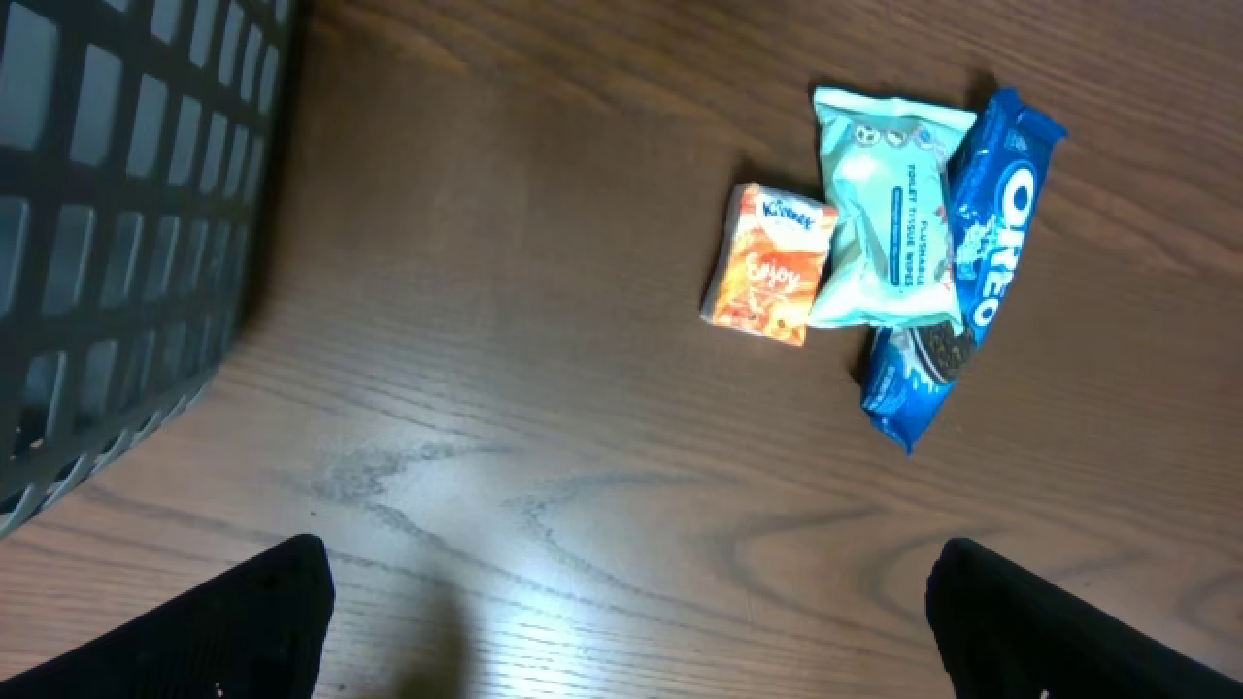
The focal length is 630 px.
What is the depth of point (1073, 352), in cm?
38.3
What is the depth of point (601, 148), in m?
0.322
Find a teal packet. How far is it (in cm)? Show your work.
Pixel: (890, 138)
Opposite edges: (889, 327), (895, 100)
Size in pixels = sqrt((895 - 889)**2 + (327 - 100)**2) = 227 px
Real size ~ 11.7 cm
Depth = focal length * real size / size in pixels = 630 * 11.7 / 227 = 32.5 cm
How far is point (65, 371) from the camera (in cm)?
15.3
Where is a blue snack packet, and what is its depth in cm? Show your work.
Pixel: (921, 356)
Opposite edges: (886, 434), (1034, 110)
Size in pixels = sqrt((1034 - 886)**2 + (434 - 110)**2) = 356 px
Real size ~ 18.8 cm
Depth = focal length * real size / size in pixels = 630 * 18.8 / 356 = 33.3 cm
